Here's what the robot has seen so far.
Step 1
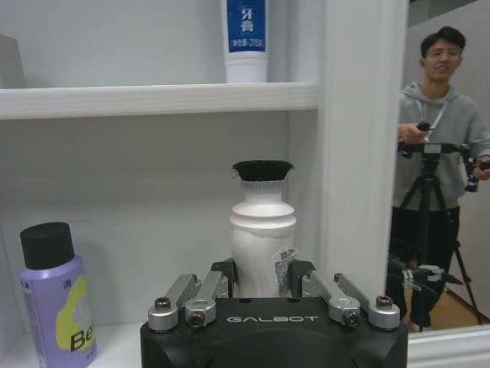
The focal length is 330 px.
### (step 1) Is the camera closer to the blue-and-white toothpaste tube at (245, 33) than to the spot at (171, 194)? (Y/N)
Y

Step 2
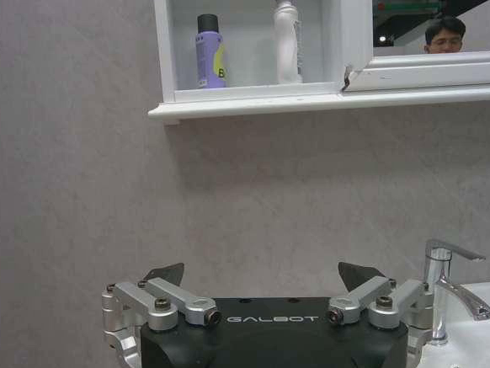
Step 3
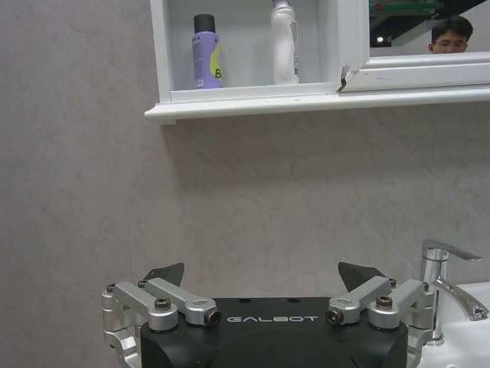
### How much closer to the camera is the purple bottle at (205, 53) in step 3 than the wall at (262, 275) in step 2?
11.7 centimeters

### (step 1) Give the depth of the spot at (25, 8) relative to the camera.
25.0 centimeters

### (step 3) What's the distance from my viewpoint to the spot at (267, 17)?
59.0 centimeters

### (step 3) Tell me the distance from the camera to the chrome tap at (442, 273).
56.9 centimeters

